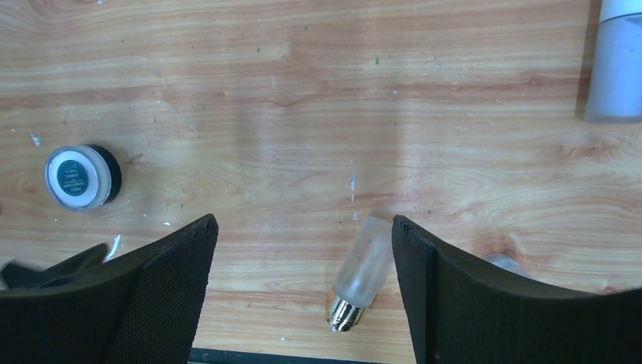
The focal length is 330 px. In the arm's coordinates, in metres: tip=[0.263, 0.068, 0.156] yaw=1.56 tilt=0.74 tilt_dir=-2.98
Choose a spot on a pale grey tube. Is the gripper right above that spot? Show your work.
Pale grey tube: at (617, 61)
Going straight down, the gripper lands at: (337, 180)
Gap right in the picture ≈ 0.195 m
Gap up in the picture ≈ 0.091 m
Picture right, in the arm's axes = (cos(yaw), sin(yaw)) = (cos(1.56), sin(1.56)) = (0.011, 1.000)
Picture up, in the arm's axes = (-sin(yaw), cos(yaw)) = (-1.000, 0.011)
Move = gap right × picture right + gap up × picture up = 0.195 × (0.011, 1.000) + 0.091 × (-1.000, 0.011) = (-0.089, 0.196) m
New position = tip + move = (0.263, 0.068) + (-0.089, 0.196) = (0.174, 0.264) m
Distance to move = √((-0.089)² + 0.196²) = 0.215 m
Lined up (within 0.02 m)? 0.215 ≥ 0.02, so no
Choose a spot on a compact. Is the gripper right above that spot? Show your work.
Compact: at (79, 177)
Going straight down, the gripper lands at: (337, 180)
Gap right in the picture ≈ -0.242 m
Gap up in the picture ≈ 0.000 m
Picture right, in the arm's axes = (cos(yaw), sin(yaw)) = (cos(1.56), sin(1.56)) = (0.011, 1.000)
Picture up, in the arm's axes = (-sin(yaw), cos(yaw)) = (-1.000, 0.011)
Move = gap right × picture right + gap up × picture up = -0.242 × (0.011, 1.000) + 0.000 × (-1.000, 0.011) = (-0.003, -0.242) m
New position = tip + move = (0.263, 0.068) + (-0.003, -0.242) = (0.260, -0.174) m
Distance to move = √((-0.003)² + (-0.242)²) = 0.242 m
Lined up (within 0.02 m)? 0.242 ≥ 0.02, so no
